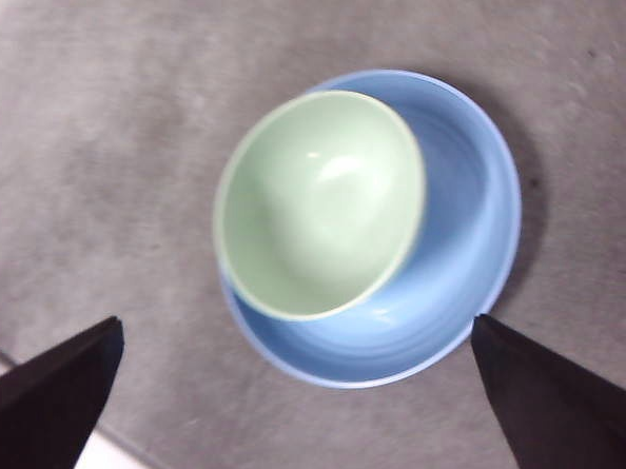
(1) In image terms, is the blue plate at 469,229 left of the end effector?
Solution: No.
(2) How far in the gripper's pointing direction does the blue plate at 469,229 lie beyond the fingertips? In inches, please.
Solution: 6.0 inches.
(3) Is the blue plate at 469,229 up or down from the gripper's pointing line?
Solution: Down.
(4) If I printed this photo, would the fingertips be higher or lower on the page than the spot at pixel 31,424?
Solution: Higher.
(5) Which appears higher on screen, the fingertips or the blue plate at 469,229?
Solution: The blue plate at 469,229.
